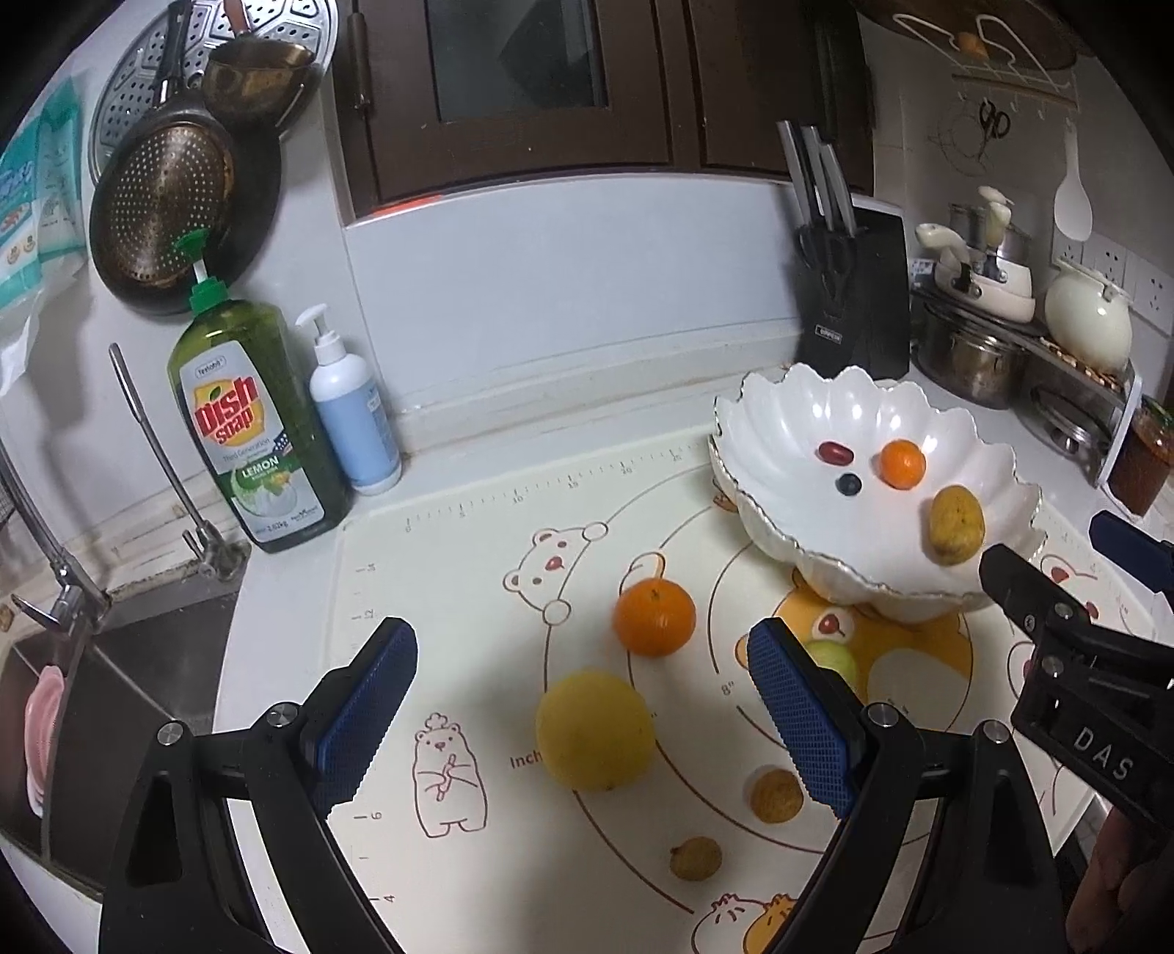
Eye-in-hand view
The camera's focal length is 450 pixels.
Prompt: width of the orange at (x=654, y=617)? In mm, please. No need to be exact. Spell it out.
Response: forty-seven millimetres

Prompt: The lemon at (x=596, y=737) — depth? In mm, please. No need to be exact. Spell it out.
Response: one hundred sixty-nine millimetres

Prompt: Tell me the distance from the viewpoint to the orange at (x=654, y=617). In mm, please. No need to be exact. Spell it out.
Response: two hundred thirty-six millimetres

